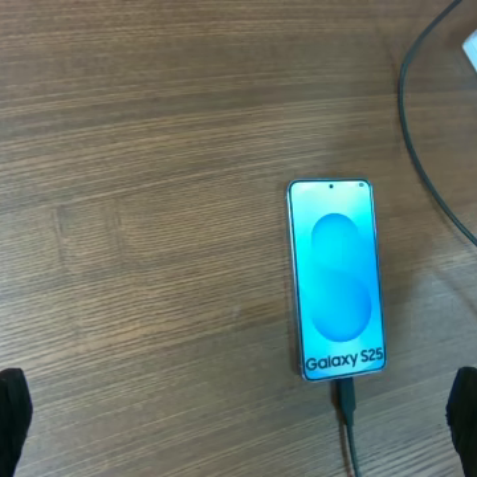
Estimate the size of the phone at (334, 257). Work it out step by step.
Real size: about 14.6 cm
Endpoints: (329, 180), (344, 377)
Size in the image = sqrt((344 - 329)^2 + (377 - 180)^2) = 198 px
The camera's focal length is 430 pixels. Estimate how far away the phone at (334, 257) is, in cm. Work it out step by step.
Depth = focal length * real size / size in the image = 430 * 14.6 / 198 = 31.7 cm
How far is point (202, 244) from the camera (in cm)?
30.0
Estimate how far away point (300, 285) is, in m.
0.31
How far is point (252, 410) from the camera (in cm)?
30.0
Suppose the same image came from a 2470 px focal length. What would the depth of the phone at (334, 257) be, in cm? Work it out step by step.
Depth = focal length * real size / size in the image = 2470 * 14.6 / 198 = 182.1 cm
